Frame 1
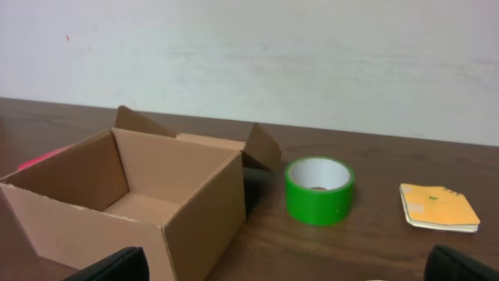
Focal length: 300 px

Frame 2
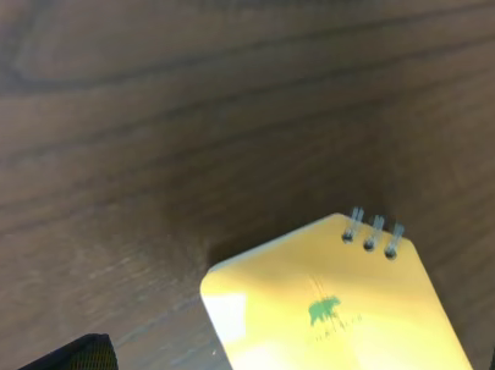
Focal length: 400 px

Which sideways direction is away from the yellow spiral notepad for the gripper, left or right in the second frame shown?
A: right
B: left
B
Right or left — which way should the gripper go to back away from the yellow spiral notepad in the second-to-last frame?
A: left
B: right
A
